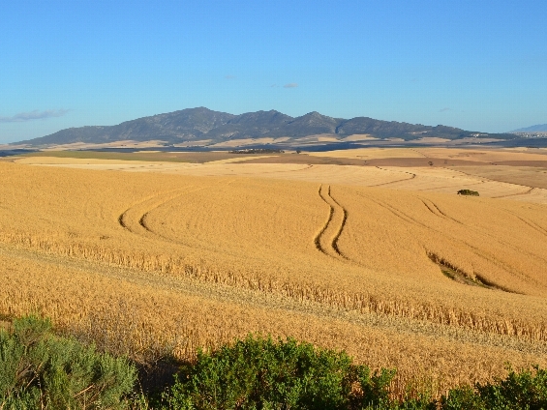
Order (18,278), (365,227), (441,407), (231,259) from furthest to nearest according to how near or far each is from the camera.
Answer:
1. (365,227)
2. (231,259)
3. (18,278)
4. (441,407)

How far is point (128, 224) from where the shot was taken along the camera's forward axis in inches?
1514

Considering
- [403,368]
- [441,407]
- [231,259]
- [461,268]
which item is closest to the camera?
[441,407]

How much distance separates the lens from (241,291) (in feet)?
74.6

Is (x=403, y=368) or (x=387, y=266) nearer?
(x=403, y=368)

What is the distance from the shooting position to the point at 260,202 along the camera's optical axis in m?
47.0

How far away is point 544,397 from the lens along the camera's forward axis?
7.95 meters

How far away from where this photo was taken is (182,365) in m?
11.9

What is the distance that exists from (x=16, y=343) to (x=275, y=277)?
1473 cm

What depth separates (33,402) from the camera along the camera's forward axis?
8466 millimetres

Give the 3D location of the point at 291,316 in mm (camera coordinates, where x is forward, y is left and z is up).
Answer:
(17721, -516, -3074)

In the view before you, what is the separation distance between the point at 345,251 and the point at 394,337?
1928cm

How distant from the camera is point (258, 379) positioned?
9.27 metres

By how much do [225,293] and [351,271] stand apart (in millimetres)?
8296

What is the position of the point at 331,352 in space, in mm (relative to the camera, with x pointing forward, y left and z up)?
(9718, -884, -2237)

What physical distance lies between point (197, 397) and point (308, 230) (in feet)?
102

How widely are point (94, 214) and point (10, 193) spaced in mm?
7998

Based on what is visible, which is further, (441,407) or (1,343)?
(1,343)

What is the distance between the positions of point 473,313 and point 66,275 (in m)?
13.1

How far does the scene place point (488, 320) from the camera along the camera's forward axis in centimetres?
1921

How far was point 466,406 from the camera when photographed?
789 centimetres

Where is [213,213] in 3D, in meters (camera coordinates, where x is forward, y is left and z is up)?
(42.94, 3.91, -0.55)

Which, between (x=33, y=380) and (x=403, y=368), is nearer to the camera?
(x=33, y=380)
